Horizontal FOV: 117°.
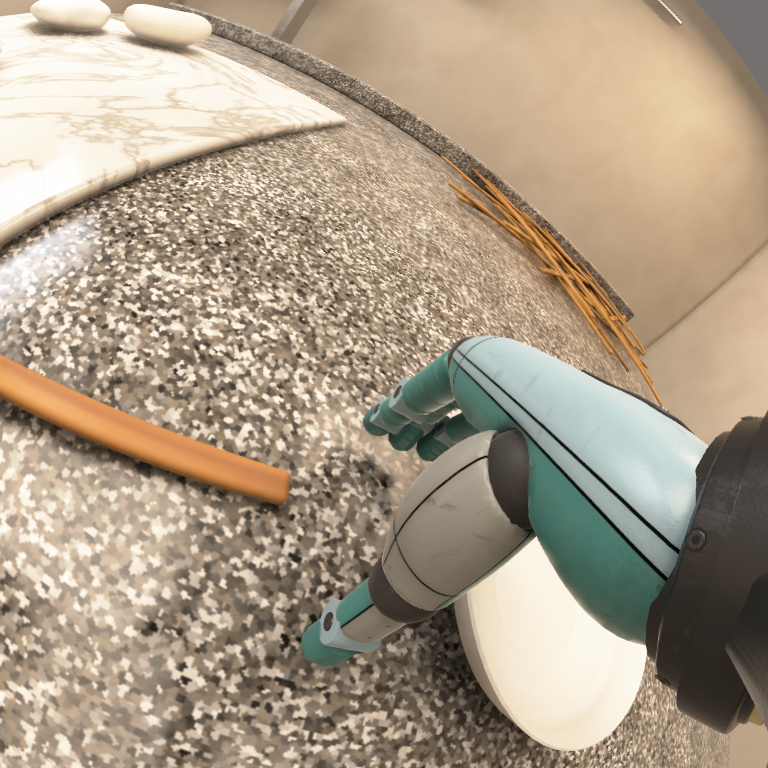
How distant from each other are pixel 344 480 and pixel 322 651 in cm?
11.8

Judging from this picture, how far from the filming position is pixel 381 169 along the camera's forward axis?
67.6 centimetres

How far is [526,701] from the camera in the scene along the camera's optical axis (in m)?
0.178

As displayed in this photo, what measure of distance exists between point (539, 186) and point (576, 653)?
217.1cm

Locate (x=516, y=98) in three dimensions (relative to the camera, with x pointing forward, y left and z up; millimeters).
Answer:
(1491, -697, 1502)

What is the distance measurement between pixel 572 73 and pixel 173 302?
7.245 feet

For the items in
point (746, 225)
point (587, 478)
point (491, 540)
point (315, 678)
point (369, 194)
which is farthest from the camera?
point (746, 225)

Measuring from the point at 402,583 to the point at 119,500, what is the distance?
0.472 ft

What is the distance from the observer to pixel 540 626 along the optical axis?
236 millimetres

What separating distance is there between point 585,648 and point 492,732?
12.6cm

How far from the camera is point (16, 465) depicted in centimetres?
11.8

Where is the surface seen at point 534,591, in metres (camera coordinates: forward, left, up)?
(0.255, -0.121, -0.167)

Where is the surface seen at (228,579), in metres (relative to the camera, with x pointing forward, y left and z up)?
(0.158, 0.077, -0.097)

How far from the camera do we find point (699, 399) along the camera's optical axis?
164.8 cm

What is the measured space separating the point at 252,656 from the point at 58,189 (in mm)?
351

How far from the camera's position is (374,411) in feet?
0.729

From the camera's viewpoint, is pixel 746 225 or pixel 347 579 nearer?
pixel 347 579

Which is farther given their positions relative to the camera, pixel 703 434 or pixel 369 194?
pixel 703 434

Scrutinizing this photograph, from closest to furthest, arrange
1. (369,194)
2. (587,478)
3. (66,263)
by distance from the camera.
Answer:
(587,478)
(66,263)
(369,194)

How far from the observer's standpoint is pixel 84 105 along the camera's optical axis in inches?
10.24

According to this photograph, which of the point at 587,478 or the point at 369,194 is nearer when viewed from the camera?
the point at 587,478

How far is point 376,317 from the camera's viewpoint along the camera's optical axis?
0.355 m

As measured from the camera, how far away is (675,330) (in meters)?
2.046
